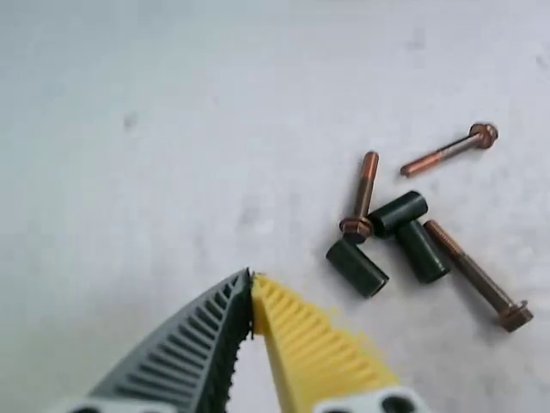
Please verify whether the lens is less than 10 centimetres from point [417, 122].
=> no
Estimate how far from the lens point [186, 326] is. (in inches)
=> 4.0 inches
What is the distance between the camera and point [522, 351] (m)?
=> 0.188 metres
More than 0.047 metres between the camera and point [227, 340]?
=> yes
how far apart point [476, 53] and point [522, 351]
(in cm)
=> 20.2 centimetres
